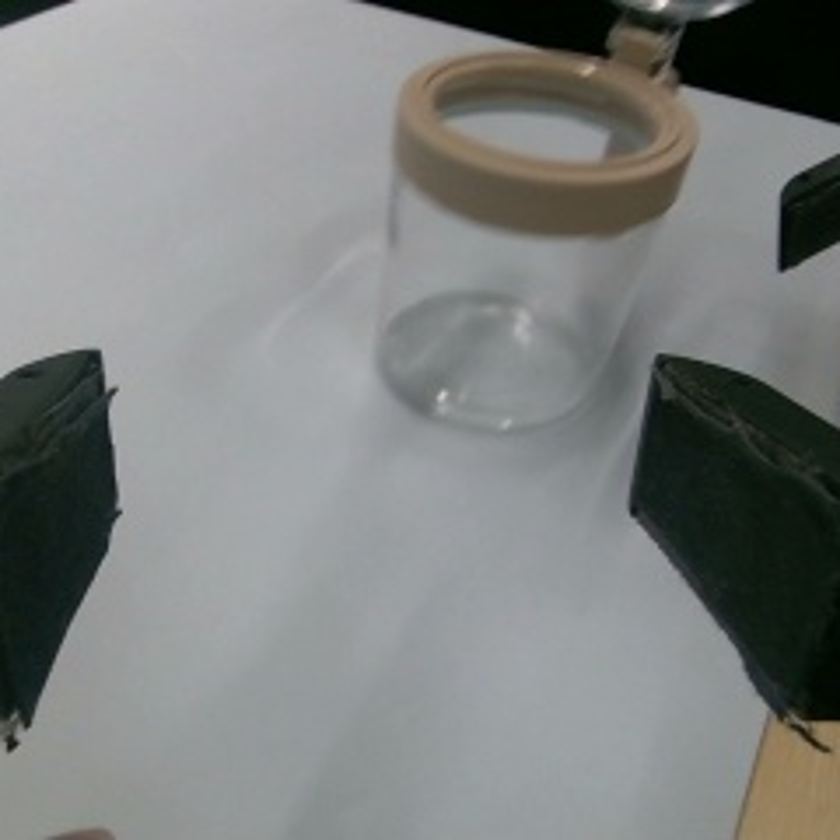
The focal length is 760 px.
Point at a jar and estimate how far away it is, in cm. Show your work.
Position in the image: (530, 264)
Endpoints: (393, 148), (657, 232)
Apparent size = √((657 - 393)² + (232 - 148)²) = 277 px
Physical size ≈ 7.3 cm
Depth = focal length × physical size / apparent size = 760 × 7.3 / 277 = 20.0 cm
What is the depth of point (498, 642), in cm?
19.9
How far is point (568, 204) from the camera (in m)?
0.182
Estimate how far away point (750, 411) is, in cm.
8.7
